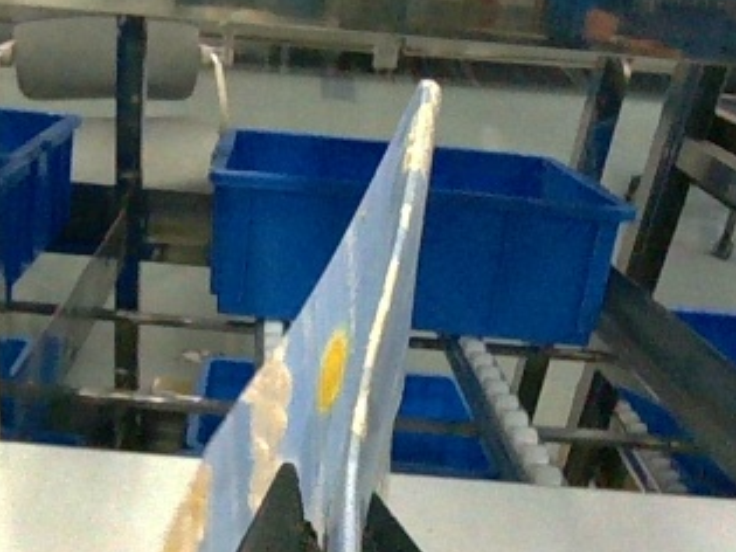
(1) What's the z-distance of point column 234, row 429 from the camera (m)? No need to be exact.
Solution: It's roughly 0.15 meters from the lens.
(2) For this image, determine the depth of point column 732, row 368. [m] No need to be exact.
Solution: It's about 0.97 meters away.
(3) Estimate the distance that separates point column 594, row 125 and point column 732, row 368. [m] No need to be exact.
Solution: 0.44 meters or so.
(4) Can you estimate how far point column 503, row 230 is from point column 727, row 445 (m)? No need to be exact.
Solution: It's about 0.31 meters.
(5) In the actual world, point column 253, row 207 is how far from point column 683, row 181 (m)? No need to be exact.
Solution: Straight line: 0.59 meters.
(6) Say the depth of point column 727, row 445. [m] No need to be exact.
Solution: It's about 0.95 meters away.
